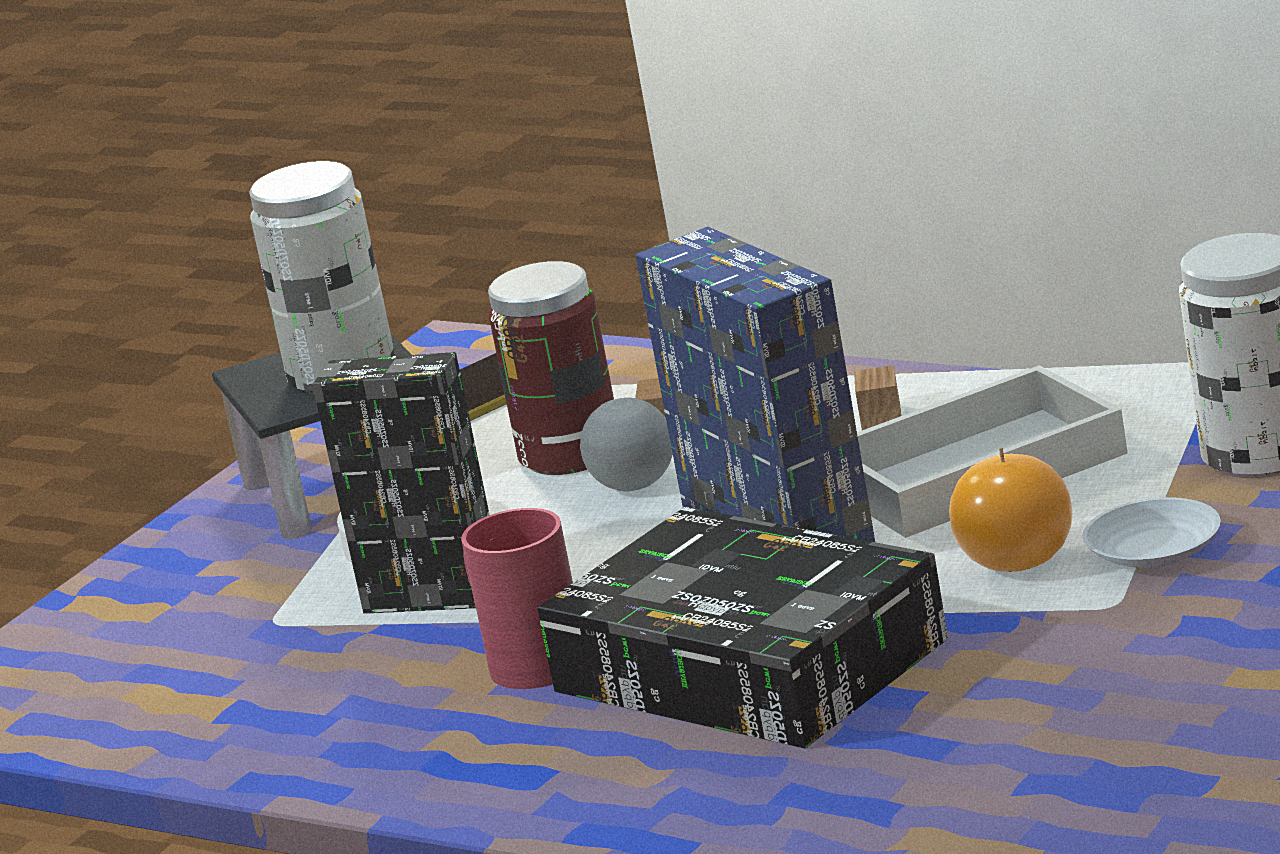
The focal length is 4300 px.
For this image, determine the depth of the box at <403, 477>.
~2.90 m
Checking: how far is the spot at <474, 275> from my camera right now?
~5.59 m
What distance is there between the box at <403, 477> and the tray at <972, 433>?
~0.42 m
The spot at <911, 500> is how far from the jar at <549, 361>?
~0.31 m
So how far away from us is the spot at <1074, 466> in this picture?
~2.96 m
